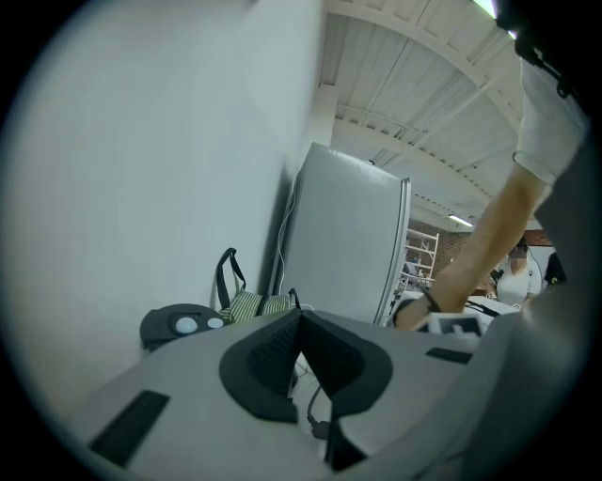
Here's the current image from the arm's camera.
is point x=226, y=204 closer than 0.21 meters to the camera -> no
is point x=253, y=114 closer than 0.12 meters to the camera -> no
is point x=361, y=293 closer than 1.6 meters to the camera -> yes
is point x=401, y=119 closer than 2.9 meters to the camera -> yes
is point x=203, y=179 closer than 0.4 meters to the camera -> yes
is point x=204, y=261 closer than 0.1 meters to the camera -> no
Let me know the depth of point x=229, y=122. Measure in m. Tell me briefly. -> About 0.194 meters.
